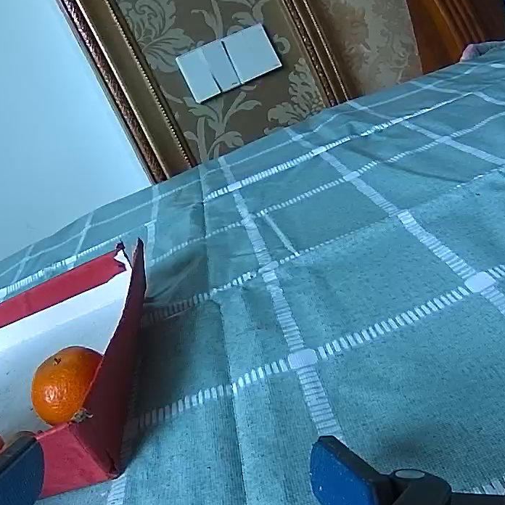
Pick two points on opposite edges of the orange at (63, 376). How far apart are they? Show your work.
Physical size ≈ 4.0 cm
Edges: (45, 421), (77, 346)
Size in the image = √((77 - 45)² + (421 - 346)²) = 82 px
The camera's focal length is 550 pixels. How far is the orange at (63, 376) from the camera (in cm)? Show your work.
Distance = focal length × physical size / size in the image = 550 × 4.0 / 82 = 26.8 cm
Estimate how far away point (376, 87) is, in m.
0.977
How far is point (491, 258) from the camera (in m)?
0.228
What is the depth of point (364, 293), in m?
0.255
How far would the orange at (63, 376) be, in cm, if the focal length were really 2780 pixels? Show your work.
Distance = focal length × physical size / size in the image = 2780 × 4.0 / 82 = 135.6 cm
